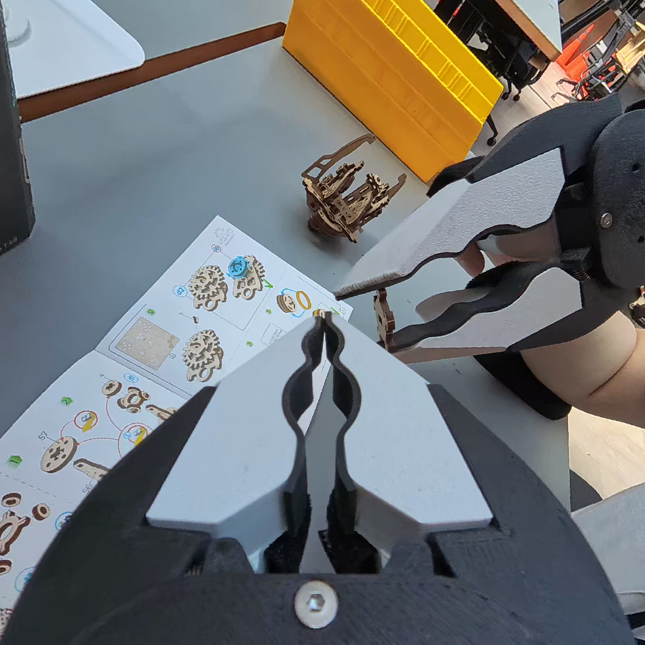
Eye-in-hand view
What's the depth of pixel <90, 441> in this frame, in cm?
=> approximately 18.1 centimeters
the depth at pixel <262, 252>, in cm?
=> approximately 32.2 centimeters
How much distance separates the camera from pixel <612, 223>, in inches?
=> approximately 6.1 inches
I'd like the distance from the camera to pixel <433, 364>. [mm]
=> approximately 363 millimeters
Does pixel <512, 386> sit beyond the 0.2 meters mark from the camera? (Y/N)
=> Y
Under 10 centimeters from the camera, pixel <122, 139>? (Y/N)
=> N
